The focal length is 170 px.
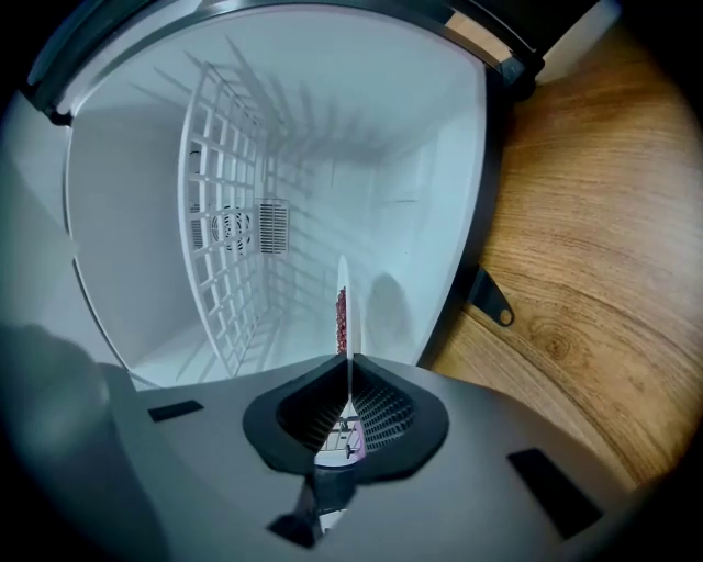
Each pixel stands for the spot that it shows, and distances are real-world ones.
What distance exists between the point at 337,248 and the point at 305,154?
0.174 m

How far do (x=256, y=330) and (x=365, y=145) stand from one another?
0.378 metres

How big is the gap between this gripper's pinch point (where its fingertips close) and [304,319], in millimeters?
246

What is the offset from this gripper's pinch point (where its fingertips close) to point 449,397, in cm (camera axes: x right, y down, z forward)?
(4.8, -0.2, -5.1)

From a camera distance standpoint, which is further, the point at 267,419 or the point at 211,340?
the point at 211,340

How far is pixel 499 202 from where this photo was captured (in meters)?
0.111

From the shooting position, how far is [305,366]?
8.6 cm

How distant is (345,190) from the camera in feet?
0.874

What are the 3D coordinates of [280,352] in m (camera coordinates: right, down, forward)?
(-0.117, 0.125, 0.248)

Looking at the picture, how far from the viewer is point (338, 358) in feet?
0.319

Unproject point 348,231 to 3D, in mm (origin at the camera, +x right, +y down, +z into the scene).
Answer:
(-5, -84, 294)

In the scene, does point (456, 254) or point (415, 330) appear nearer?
point (456, 254)

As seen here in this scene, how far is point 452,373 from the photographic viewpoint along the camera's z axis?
15.4cm

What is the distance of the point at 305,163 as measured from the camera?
0.787 ft

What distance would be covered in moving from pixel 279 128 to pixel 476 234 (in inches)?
12.03

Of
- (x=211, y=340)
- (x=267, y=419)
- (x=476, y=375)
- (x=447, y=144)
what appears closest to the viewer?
(x=267, y=419)

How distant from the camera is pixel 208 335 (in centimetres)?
14.7

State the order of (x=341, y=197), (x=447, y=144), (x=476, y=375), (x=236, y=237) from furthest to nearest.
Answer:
(x=341, y=197)
(x=236, y=237)
(x=476, y=375)
(x=447, y=144)

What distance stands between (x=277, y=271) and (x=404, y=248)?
246 millimetres

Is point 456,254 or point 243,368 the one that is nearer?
point 456,254

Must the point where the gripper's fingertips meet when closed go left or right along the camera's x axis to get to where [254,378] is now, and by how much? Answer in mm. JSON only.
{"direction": "left", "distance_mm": 40}

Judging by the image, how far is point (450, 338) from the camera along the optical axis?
165mm

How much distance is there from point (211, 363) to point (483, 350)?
35.2cm

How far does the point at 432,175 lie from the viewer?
0.121 metres

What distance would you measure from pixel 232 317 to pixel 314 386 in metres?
0.198

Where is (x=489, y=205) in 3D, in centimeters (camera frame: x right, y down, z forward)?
(10.0, -5.2, 9.5)

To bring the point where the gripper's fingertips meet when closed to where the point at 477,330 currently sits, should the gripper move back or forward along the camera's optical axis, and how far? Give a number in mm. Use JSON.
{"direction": "forward", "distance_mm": 26}
